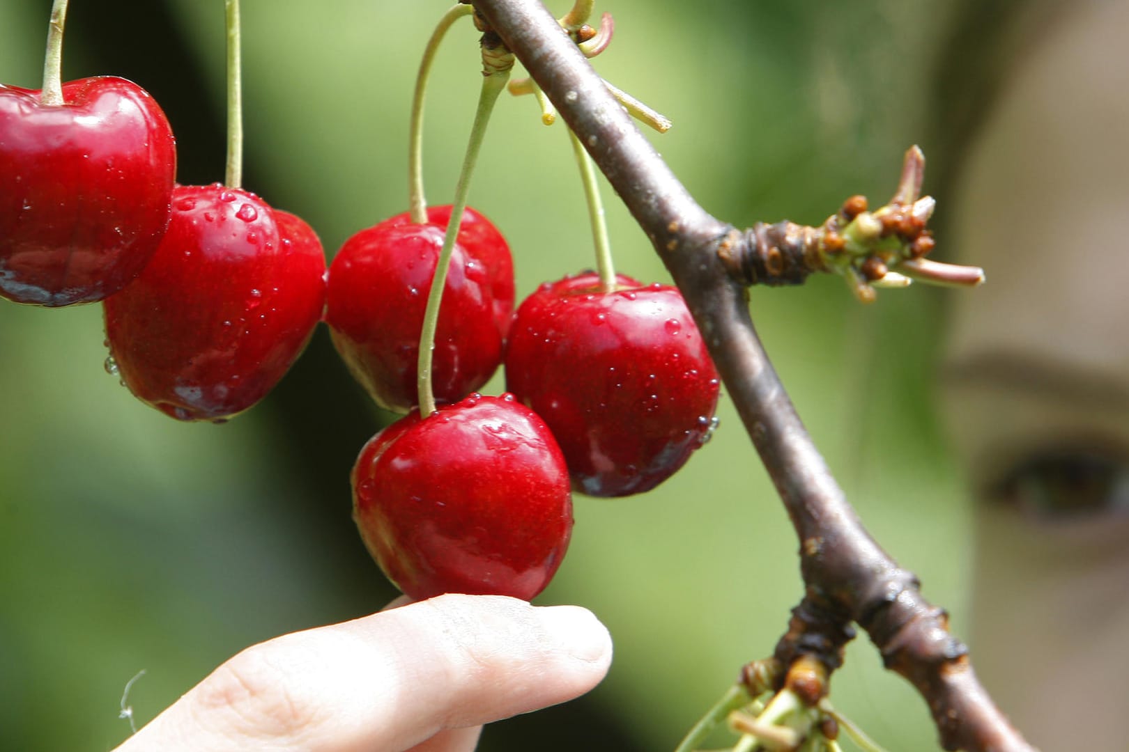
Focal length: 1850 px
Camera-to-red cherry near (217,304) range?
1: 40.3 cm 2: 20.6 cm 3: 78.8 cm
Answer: 2
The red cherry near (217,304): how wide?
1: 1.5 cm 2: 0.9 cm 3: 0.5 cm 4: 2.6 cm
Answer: 4
